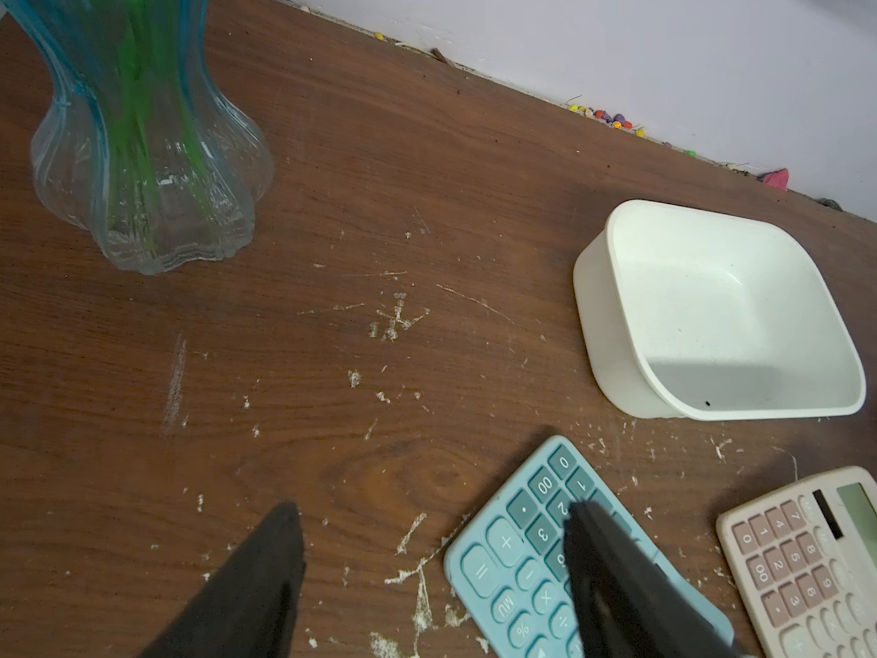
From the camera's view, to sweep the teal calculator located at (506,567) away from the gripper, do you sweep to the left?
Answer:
No.
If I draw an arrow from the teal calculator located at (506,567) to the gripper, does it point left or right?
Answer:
Left.
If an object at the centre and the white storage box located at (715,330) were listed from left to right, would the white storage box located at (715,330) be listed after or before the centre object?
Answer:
After.
